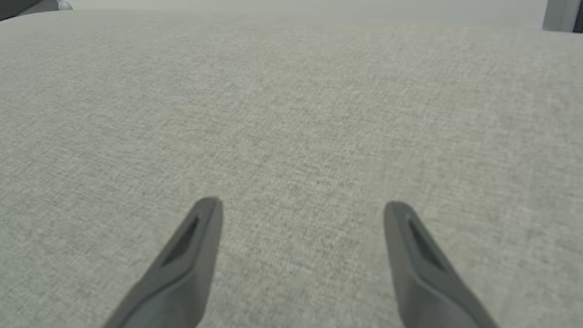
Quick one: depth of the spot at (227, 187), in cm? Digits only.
15.8
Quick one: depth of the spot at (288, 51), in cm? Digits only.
26.4
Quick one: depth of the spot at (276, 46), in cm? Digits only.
27.2
